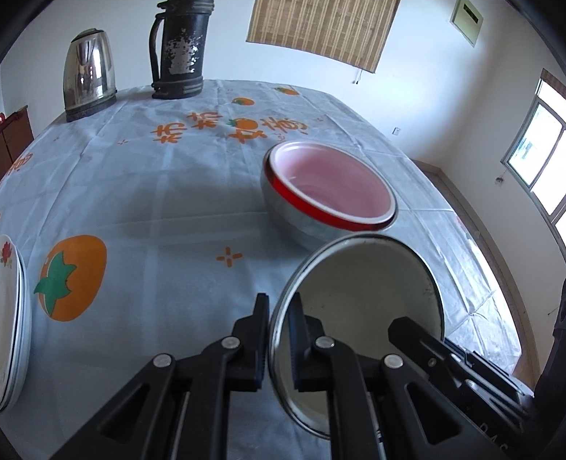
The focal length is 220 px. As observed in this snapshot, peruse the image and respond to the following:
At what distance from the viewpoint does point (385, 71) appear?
5.165 ft

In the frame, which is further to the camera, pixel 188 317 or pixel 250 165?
pixel 250 165

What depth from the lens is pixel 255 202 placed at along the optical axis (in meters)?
0.232

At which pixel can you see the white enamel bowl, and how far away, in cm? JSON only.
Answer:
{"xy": [369, 286], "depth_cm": 13.0}

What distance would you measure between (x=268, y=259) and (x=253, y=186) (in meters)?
0.098

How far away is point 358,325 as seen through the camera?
13.0cm

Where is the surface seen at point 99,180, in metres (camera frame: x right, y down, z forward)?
(-0.231, -0.067, 0.206)

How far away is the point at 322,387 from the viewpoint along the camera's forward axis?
6.3cm

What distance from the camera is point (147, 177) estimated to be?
22.4 cm

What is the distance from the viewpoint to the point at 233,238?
0.196 meters

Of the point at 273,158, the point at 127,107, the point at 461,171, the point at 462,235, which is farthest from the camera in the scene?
the point at 461,171

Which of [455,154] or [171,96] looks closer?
[171,96]

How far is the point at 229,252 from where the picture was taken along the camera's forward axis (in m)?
0.185

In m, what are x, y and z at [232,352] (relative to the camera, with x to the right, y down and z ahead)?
(-0.019, 0.045, 0.071)

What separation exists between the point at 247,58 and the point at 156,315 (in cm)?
186.5

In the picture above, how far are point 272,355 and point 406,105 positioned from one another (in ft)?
8.827

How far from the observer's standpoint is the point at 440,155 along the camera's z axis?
252.1cm

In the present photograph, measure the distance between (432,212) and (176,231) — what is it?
1.266ft
